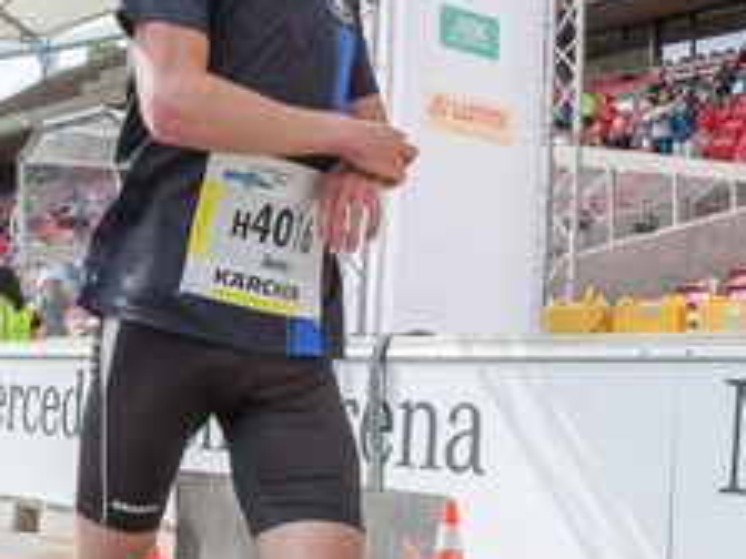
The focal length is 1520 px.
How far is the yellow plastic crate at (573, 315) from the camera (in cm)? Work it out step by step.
Opposite edges: (542, 313), (614, 313)
Actual size ~ 31.0 cm
Apparent size = 614 - 542 = 72 px
Distance from the camera = focal length * actual size / apparent size = 1520 * 31.0 / 72 = 654.4 cm
